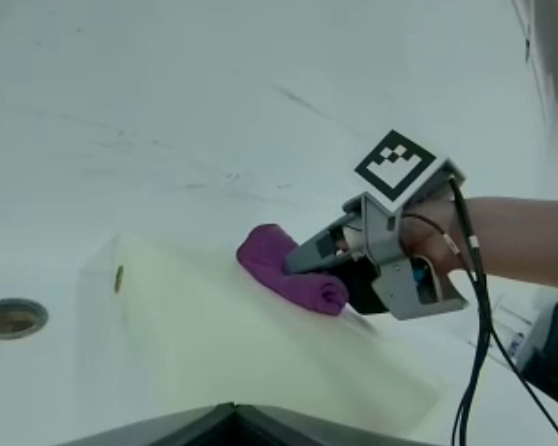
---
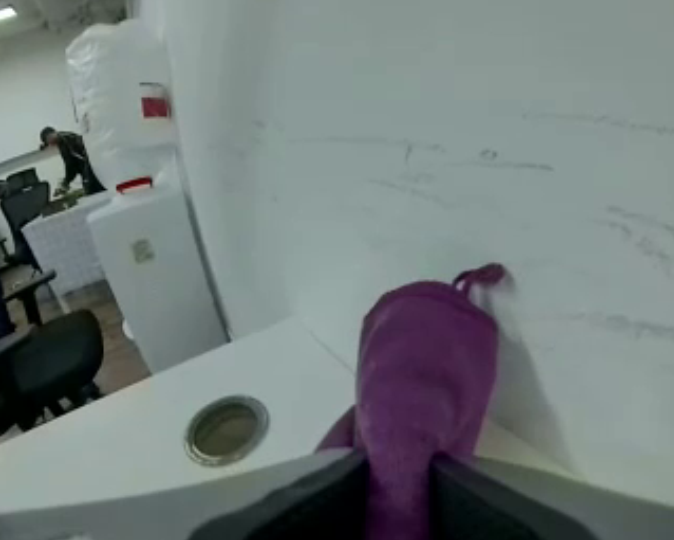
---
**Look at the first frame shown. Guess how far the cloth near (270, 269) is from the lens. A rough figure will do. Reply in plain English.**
Close to 0.31 meters.

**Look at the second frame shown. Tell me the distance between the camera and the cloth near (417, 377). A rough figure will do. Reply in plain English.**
It's roughly 0.10 meters from the lens.

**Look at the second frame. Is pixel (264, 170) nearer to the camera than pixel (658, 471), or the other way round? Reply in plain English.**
Pixel (658, 471) is the nearer one.

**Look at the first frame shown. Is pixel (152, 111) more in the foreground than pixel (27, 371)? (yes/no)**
no

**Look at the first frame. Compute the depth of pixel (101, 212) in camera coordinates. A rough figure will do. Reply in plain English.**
The depth is 0.29 meters.

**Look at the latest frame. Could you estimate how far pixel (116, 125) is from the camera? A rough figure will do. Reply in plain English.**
Close to 0.81 meters.

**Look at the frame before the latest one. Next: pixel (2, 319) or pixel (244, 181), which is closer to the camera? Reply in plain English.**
Pixel (2, 319) is closer to the camera.

